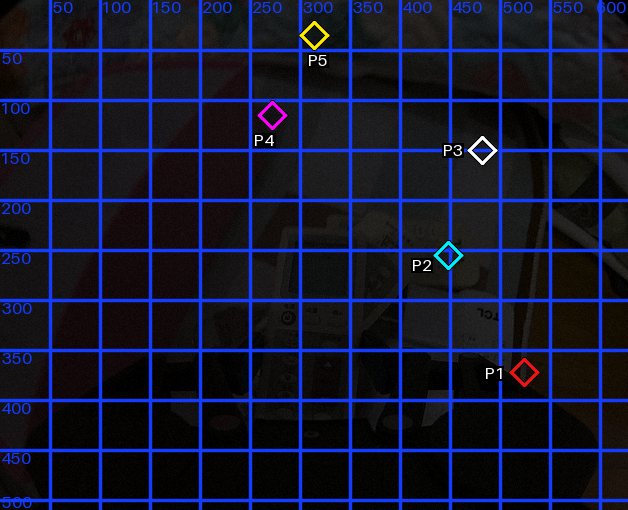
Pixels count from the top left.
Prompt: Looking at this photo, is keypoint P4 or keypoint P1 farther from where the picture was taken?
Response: keypoint P4

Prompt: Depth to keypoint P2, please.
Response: about 0.205 meters

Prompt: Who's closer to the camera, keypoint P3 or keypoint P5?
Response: keypoint P5

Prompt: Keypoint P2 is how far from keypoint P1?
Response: about 0.118 meters

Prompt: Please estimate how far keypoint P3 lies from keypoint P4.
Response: about 0.201 meters

